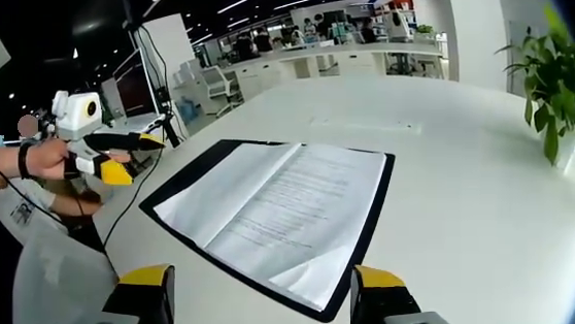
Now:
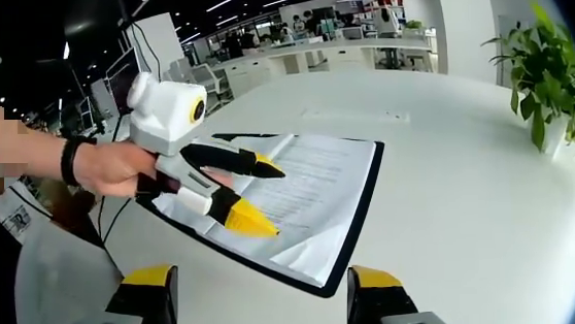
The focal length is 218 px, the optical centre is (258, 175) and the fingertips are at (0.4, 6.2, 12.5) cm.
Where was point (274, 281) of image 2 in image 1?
[273, 301]
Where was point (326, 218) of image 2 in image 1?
[330, 238]
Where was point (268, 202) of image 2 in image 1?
[271, 217]
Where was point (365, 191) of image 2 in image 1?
[373, 207]
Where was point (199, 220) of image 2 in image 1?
[200, 231]
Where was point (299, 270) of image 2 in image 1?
[299, 293]
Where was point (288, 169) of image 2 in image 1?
[293, 182]
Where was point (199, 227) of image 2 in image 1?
[199, 239]
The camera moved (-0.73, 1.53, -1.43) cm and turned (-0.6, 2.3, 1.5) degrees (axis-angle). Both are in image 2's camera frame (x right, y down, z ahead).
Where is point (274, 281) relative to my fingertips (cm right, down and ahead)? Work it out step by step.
Match in image 1: (273, 301)
Lens distortion: too large to triangulate
Depth ~ 22.8 cm
Right of the camera ~ 1.9 cm
Down from the camera ~ 12.0 cm
From the fingertips = (right, down, depth) - fingertips = (1.9, 12.0, 22.8) - (0.4, 6.2, 12.5) = (1.5, 5.8, 10.3) cm
If I closed now, would that point be between the fingertips? no
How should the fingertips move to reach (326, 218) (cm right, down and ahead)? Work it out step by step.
Match in image 1: (330, 238)
Lens distortion: too large to triangulate
Depth ~ 26.8 cm
Right of the camera ~ 8.8 cm
Down from the camera ~ 5.6 cm
From the fingertips = (right, down, depth) - fingertips = (8.8, 5.6, 26.8) - (0.4, 6.2, 12.5) = (8.4, -0.6, 14.3) cm
If I closed now, would that point be between the fingertips? no
